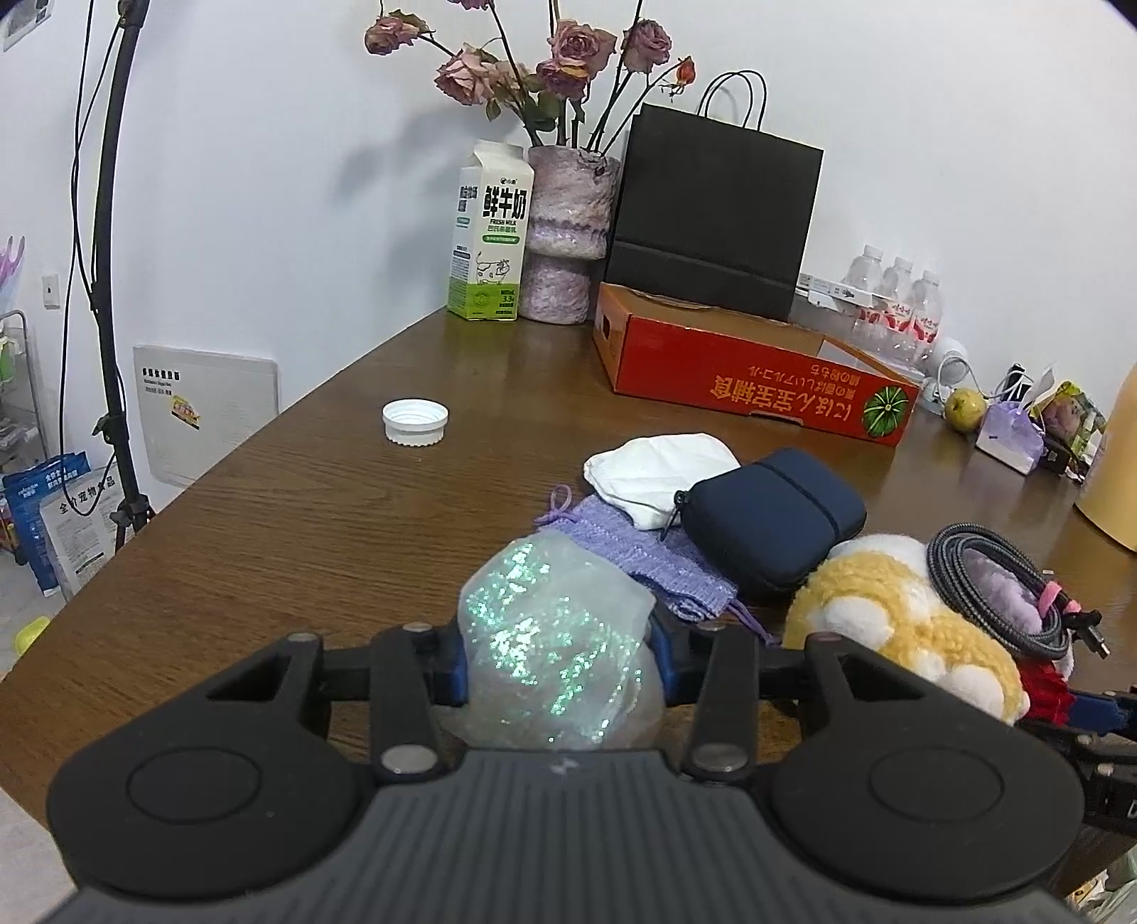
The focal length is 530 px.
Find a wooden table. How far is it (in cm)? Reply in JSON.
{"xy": [299, 499], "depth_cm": 25.0}
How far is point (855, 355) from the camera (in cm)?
60.2
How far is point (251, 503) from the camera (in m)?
0.238
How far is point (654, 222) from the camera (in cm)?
63.8
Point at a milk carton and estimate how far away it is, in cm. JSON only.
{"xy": [489, 233], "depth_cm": 61.1}
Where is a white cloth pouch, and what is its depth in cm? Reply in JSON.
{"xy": [660, 466], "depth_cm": 30.4}
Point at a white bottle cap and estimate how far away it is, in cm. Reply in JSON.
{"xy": [417, 420], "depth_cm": 31.5}
